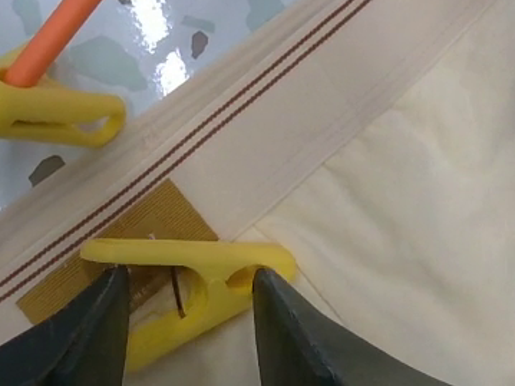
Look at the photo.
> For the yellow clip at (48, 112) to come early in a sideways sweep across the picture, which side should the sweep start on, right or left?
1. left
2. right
1
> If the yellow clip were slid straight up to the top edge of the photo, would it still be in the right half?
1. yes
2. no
2
